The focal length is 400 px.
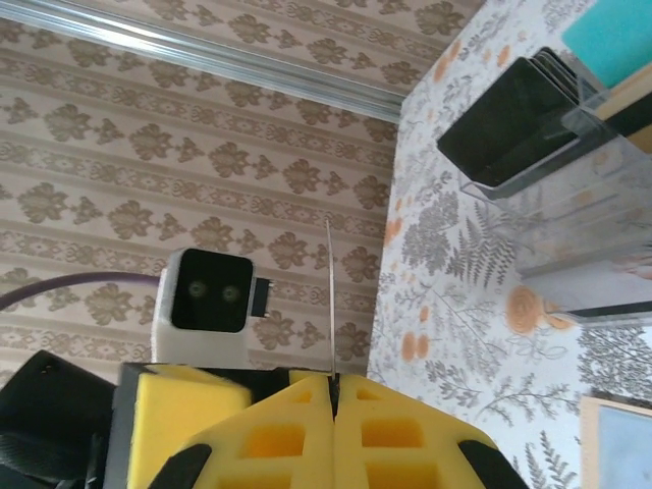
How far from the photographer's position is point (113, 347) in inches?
24.52

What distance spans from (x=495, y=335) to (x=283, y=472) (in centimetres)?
33.7

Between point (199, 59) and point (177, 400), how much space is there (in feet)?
2.417

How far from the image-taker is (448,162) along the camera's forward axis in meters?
0.507

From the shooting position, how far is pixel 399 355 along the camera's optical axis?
53.9 cm

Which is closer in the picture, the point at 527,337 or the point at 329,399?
the point at 329,399

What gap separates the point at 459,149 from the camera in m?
0.251

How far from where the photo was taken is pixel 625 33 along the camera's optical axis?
158 millimetres

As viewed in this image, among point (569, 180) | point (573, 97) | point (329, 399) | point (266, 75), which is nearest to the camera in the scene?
point (329, 399)

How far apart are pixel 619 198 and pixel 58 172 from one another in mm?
752

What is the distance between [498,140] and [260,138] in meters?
0.575

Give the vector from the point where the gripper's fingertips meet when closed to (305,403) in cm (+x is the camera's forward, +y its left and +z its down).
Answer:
(-1.7, 0.6, -0.5)

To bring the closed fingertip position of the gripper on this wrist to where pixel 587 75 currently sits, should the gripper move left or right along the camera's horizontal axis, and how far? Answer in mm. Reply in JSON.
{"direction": "right", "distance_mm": 115}

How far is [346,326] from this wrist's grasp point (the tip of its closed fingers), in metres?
0.635

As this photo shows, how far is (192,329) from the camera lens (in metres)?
0.198

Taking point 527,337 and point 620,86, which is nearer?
point 620,86

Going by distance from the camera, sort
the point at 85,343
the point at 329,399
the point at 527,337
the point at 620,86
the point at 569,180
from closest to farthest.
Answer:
the point at 329,399, the point at 620,86, the point at 569,180, the point at 527,337, the point at 85,343

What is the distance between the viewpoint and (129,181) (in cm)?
67.3

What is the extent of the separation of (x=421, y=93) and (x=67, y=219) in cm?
61.4

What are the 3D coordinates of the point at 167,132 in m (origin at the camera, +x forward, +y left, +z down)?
(0.701, 0.286, -0.197)

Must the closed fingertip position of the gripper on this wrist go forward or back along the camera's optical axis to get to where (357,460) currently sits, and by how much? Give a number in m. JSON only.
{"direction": "back", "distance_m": 0.036}

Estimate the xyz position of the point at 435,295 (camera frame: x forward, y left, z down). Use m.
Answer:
(0.474, -0.127, 0.062)

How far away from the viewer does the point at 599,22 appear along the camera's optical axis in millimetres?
162

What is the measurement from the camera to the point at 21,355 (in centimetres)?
59.3

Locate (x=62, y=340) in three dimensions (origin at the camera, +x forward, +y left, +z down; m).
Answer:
(0.608, 0.412, 0.149)

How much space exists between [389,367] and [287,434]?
1.705ft

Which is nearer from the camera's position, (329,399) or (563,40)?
(329,399)
